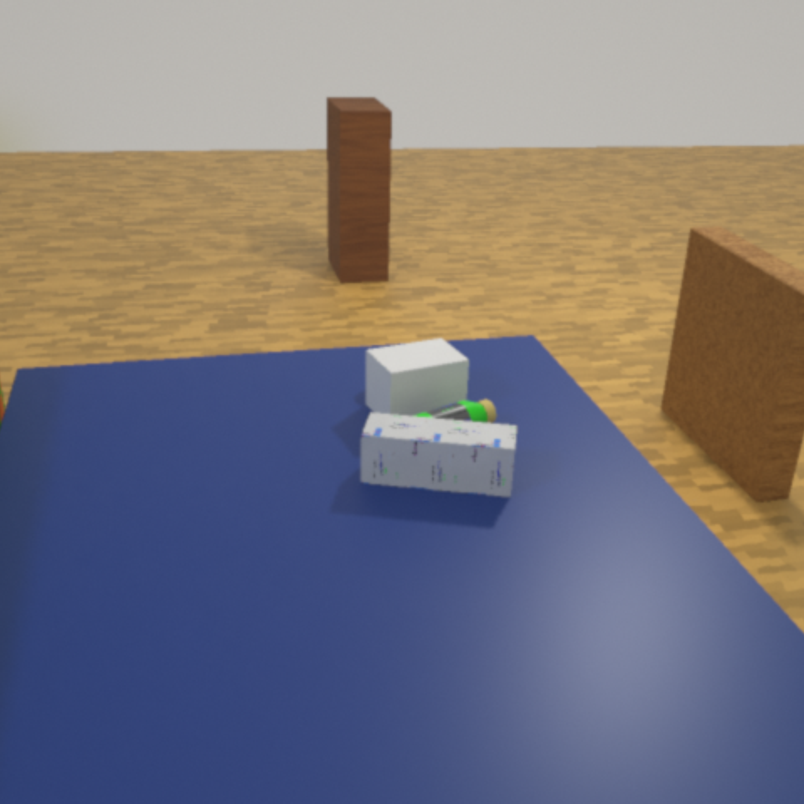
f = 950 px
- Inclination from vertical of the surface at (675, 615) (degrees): 90
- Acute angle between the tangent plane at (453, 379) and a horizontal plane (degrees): 90
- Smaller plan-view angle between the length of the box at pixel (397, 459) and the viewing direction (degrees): 82
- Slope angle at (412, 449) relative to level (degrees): 89
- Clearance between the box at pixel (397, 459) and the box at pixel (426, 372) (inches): 2.9
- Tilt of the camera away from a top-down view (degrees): 63
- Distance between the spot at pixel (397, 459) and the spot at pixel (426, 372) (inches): 6.2
